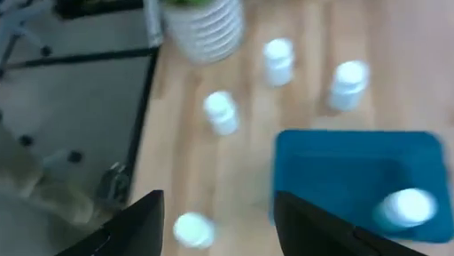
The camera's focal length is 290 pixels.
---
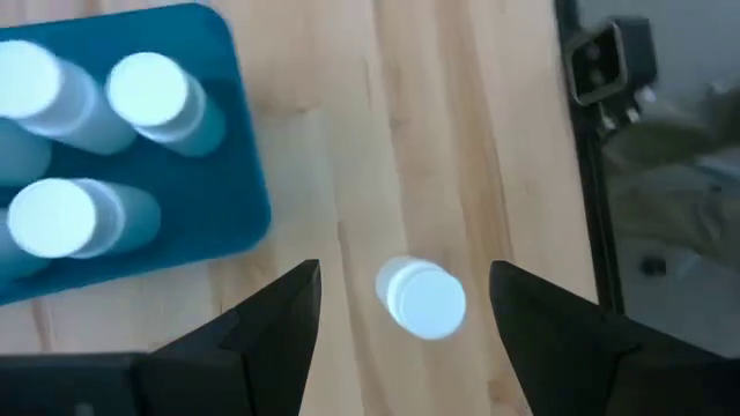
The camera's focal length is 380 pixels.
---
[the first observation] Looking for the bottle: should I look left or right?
Right.
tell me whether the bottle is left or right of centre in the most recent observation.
Left.
